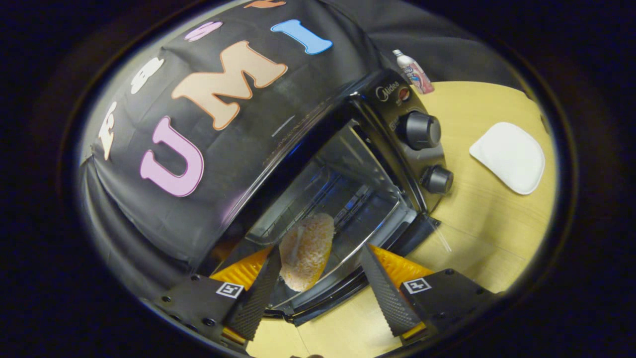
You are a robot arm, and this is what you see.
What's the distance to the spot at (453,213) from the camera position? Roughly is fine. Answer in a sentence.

The spot at (453,213) appears at a camera distance of 16 cm.

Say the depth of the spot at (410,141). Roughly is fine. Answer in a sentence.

The spot at (410,141) sits 11 cm from the camera.

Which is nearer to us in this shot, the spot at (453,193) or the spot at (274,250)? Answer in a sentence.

From the camera's viewpoint, the closer of the spot at (453,193) and the spot at (274,250) is the spot at (274,250).

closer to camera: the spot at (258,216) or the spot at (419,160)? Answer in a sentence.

Comparing the spot at (258,216) and the spot at (419,160), the smaller distance from the camera belongs to the spot at (258,216).

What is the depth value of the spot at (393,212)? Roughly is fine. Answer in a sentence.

Seen from the camera, the spot at (393,212) lies at a depth of 18 cm.

